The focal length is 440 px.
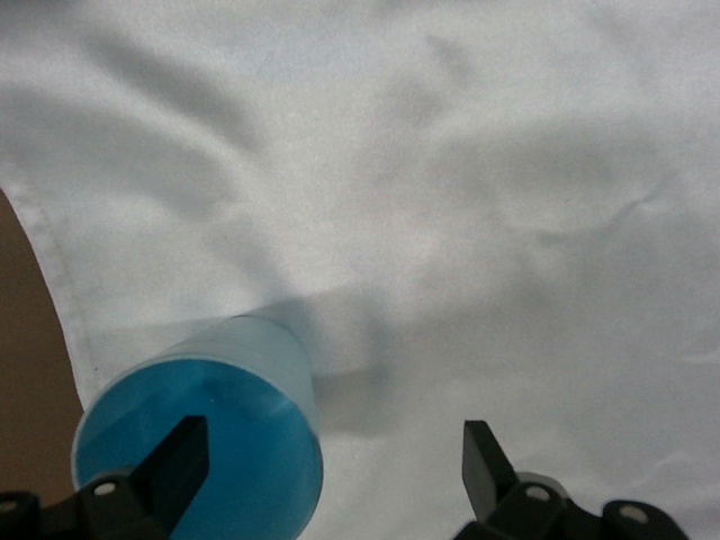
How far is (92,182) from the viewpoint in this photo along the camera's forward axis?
191 millimetres

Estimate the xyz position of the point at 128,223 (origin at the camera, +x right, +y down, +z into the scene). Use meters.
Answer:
(-0.106, -0.023, 0.196)

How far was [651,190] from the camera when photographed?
0.204 meters

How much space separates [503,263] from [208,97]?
5.97 inches

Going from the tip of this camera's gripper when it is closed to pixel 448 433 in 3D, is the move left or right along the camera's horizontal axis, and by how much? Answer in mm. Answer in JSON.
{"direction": "right", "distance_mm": 54}

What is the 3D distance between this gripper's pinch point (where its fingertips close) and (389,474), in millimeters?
77

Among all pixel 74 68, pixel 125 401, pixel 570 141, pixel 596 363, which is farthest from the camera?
pixel 596 363

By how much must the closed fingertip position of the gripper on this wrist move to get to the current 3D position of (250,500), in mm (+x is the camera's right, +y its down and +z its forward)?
(-33, 23, 0)

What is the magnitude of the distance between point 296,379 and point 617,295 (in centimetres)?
16.0

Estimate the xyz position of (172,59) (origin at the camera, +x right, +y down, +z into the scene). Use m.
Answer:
(-0.079, -0.089, 0.178)

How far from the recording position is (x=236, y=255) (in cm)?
20.2

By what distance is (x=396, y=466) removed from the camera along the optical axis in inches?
8.82

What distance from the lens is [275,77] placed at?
18.5 centimetres

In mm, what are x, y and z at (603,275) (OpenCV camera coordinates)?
(117, 0, 211)

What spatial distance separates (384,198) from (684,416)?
7.61 inches

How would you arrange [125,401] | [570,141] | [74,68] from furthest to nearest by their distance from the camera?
[570,141], [74,68], [125,401]

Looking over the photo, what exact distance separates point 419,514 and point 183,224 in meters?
0.188

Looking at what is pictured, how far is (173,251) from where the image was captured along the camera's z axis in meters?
0.200

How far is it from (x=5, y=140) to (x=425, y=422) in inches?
8.95

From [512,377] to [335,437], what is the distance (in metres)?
0.094

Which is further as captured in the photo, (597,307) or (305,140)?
(597,307)

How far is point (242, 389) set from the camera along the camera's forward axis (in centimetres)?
21.3

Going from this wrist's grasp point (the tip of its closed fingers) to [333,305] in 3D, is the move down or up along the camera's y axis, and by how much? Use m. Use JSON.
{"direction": "up", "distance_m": 0.048}

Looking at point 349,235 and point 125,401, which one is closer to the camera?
point 125,401

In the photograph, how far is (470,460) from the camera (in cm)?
13.8

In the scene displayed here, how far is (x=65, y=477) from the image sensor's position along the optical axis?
0.225 meters

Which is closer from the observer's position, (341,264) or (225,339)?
(225,339)
